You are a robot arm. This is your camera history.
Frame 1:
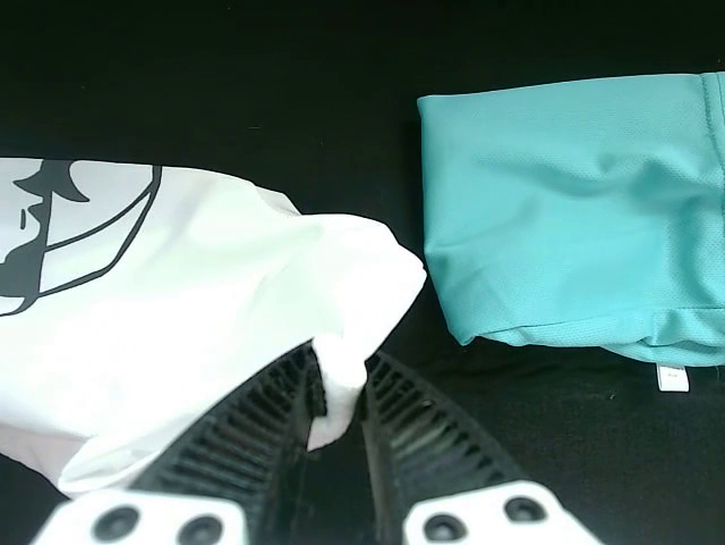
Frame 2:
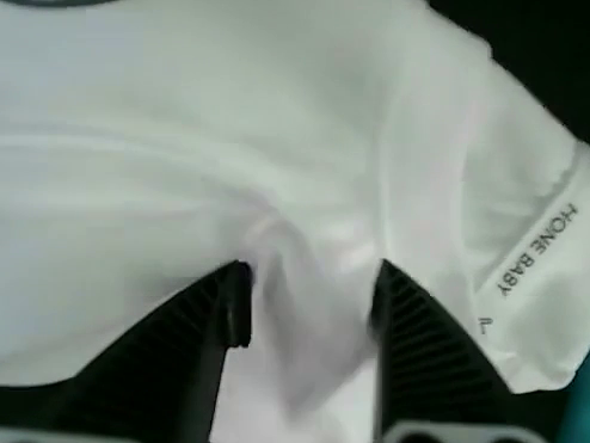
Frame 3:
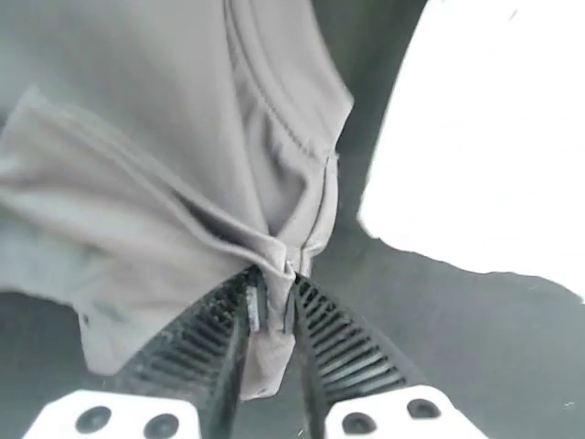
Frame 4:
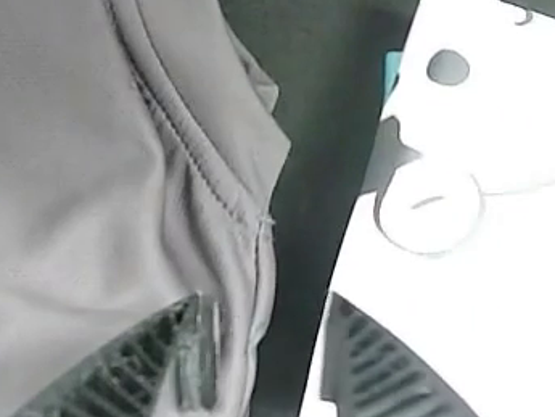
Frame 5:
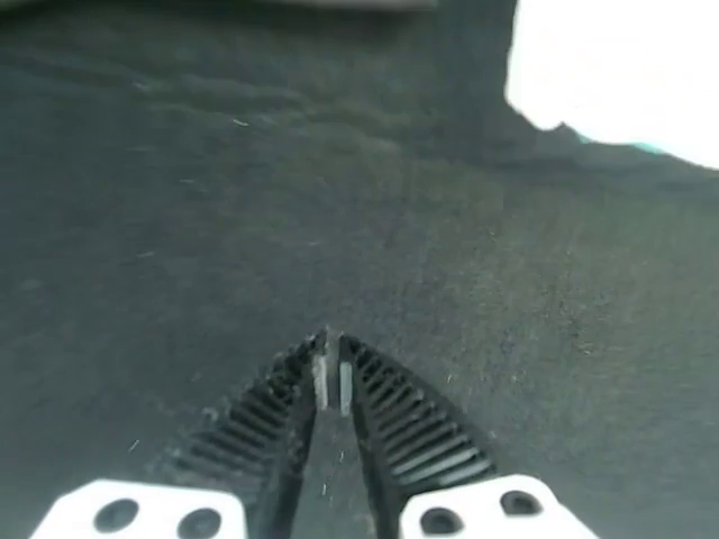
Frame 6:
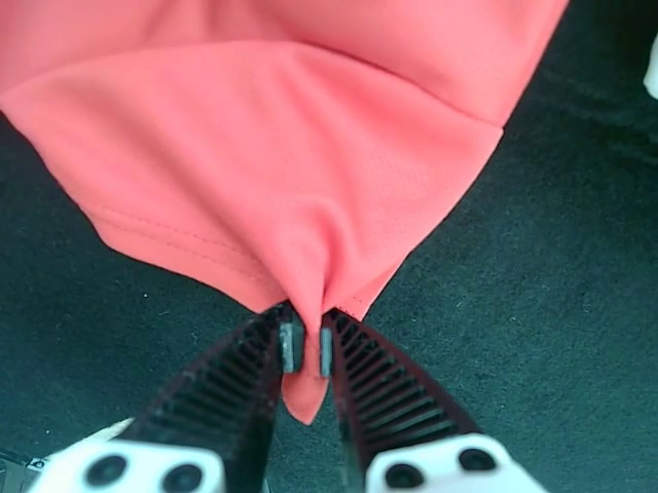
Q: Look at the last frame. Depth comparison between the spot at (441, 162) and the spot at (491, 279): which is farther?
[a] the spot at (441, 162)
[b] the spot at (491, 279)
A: [b] the spot at (491, 279)
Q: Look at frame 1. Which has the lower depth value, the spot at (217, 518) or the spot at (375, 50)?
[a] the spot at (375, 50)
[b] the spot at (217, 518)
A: [b] the spot at (217, 518)
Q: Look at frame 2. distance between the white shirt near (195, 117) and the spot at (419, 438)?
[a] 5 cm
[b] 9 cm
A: [b] 9 cm
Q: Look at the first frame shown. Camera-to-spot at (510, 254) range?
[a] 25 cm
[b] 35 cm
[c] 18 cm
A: [a] 25 cm
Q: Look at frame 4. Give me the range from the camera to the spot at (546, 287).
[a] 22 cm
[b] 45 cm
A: [a] 22 cm
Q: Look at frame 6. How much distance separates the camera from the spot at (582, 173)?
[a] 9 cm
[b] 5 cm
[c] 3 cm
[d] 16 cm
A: [d] 16 cm
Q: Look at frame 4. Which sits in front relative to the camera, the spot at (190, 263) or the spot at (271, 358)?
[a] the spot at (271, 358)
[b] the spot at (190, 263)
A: [b] the spot at (190, 263)
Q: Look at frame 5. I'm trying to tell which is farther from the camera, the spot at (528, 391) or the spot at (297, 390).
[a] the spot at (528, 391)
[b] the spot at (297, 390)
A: [a] the spot at (528, 391)
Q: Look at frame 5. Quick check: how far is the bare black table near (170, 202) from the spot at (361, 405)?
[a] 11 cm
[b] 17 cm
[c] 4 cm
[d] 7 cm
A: [a] 11 cm
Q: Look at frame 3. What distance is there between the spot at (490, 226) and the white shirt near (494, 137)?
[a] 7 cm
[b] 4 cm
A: [b] 4 cm
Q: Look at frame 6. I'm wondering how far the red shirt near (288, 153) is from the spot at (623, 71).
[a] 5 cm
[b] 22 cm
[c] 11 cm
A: [c] 11 cm
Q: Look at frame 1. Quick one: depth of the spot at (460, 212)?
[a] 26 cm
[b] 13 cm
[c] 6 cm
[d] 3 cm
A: [a] 26 cm
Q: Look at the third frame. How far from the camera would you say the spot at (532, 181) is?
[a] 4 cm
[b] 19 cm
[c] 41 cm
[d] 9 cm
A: [b] 19 cm
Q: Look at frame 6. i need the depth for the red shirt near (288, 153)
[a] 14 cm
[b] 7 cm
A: [a] 14 cm
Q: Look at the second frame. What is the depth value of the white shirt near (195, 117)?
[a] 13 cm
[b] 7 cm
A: [a] 13 cm
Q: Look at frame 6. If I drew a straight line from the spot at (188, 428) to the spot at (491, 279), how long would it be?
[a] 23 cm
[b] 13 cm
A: [b] 13 cm
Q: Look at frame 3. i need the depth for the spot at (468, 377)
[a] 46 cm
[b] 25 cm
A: [b] 25 cm
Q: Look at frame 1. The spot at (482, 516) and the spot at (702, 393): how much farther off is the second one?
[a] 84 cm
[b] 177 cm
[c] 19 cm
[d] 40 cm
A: [c] 19 cm
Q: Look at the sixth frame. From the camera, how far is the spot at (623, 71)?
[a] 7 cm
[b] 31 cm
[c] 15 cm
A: [c] 15 cm
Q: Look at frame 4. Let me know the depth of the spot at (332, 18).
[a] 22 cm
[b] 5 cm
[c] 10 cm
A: [a] 22 cm
